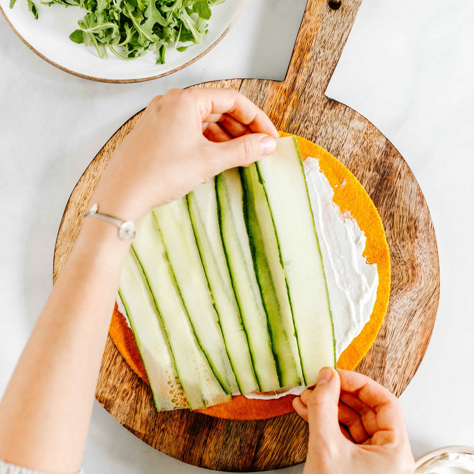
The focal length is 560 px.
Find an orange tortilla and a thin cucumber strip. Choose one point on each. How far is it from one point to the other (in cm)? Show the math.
Orange tortilla: pixel (358, 346), depth ≈ 55.2 cm
Thin cucumber strip: pixel (300, 256), depth ≈ 52.7 cm
Offset across the image ≈ 10.7 cm
Depth offset = 55.2 - 52.7 = 2.5 cm
Distance = √(offset across the image² + depth offset²) = √(10.7² + 2.5²) = 11.0 cm
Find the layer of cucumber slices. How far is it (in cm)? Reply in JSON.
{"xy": [231, 286], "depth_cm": 53.4}
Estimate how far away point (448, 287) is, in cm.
61.5
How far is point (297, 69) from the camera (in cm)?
56.4
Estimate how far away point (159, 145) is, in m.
0.462
